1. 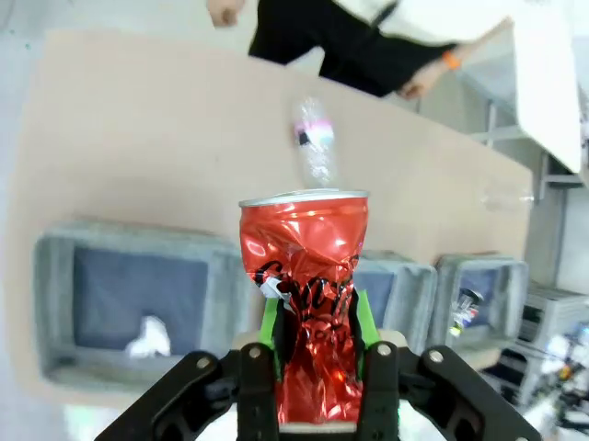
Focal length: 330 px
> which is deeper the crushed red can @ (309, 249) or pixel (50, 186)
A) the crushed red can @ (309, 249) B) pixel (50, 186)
B) pixel (50, 186)
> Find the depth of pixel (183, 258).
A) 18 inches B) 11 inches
A) 18 inches
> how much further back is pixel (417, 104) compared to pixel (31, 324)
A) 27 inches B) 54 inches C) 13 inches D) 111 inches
B) 54 inches
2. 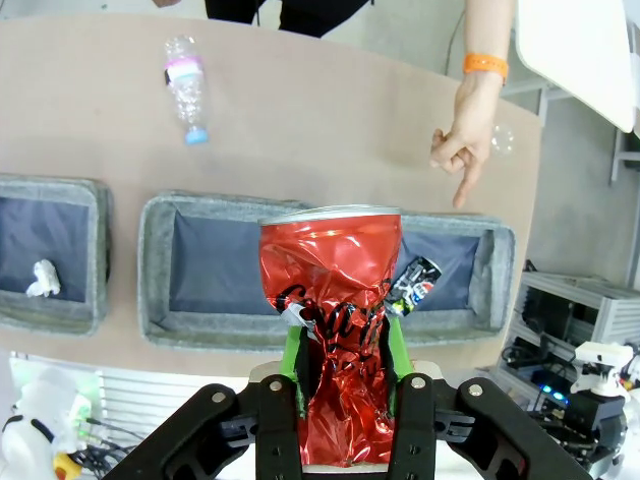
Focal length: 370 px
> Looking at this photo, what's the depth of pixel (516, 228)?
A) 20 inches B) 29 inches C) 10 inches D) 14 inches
B) 29 inches
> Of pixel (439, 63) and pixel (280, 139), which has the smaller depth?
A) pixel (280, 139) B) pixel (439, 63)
A) pixel (280, 139)
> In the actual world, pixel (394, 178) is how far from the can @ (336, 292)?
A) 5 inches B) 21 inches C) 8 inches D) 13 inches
B) 21 inches
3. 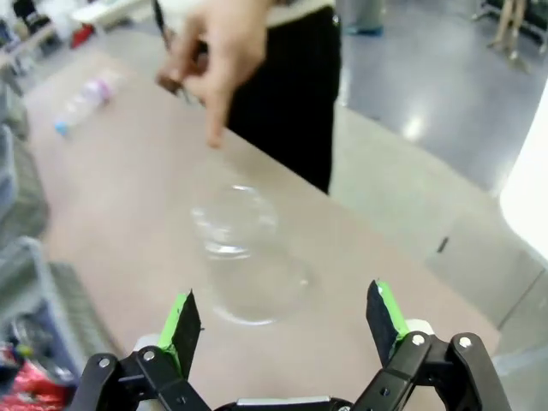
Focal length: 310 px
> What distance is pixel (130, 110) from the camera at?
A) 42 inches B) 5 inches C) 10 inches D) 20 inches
D) 20 inches
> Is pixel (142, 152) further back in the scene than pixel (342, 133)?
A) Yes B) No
B) No
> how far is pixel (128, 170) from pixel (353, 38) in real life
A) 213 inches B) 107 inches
B) 107 inches
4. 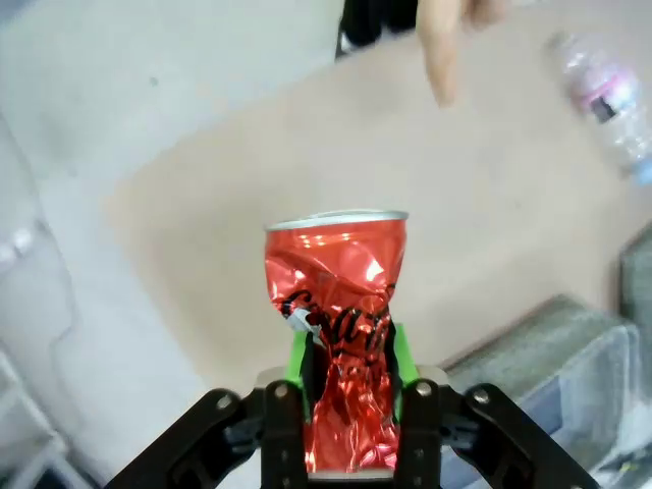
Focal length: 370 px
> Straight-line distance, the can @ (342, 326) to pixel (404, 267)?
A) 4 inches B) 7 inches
B) 7 inches
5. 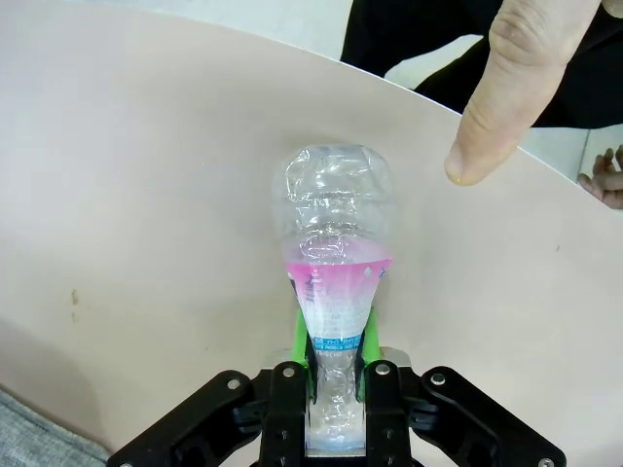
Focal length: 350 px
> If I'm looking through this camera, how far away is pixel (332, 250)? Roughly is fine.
5 inches.
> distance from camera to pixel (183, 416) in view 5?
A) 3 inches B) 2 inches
A) 3 inches
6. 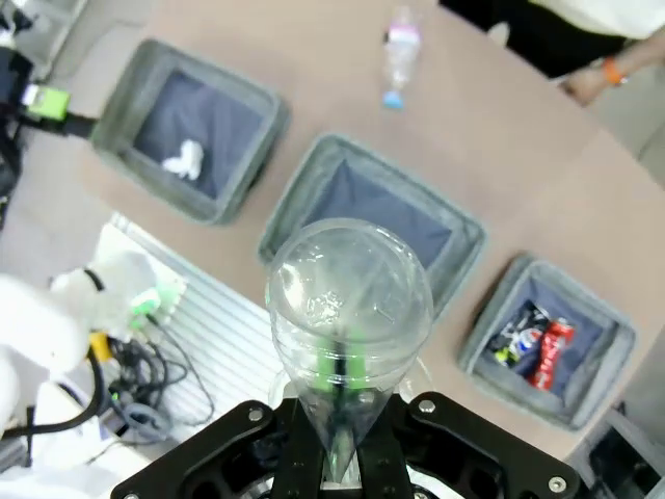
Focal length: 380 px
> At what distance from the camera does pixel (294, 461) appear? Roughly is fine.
4 inches.
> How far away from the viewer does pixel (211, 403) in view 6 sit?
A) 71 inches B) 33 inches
B) 33 inches
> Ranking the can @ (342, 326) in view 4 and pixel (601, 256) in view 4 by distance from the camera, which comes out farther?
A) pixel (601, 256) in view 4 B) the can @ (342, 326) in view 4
A) pixel (601, 256) in view 4
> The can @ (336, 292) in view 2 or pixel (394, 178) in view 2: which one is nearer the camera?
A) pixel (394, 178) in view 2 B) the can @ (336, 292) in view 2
B) the can @ (336, 292) in view 2
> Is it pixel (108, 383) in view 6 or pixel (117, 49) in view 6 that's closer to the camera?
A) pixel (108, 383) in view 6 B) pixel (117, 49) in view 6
A) pixel (108, 383) in view 6
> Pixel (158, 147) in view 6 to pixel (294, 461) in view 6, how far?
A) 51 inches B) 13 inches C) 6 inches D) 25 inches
D) 25 inches
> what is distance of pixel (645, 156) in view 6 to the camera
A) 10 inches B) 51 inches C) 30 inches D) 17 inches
B) 51 inches
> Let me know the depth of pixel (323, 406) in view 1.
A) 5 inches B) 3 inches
A) 5 inches
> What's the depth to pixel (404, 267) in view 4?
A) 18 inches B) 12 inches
B) 12 inches
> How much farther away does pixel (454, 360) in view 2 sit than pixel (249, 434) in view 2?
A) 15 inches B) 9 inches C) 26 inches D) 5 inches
C) 26 inches
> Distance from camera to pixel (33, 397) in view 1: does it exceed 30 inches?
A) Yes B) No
B) No
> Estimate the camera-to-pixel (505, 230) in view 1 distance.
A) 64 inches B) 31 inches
B) 31 inches
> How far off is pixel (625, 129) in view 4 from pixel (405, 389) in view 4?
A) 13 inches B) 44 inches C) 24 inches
A) 13 inches
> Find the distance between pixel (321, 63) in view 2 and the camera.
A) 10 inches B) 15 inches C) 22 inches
C) 22 inches
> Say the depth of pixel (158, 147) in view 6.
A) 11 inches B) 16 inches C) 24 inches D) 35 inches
C) 24 inches
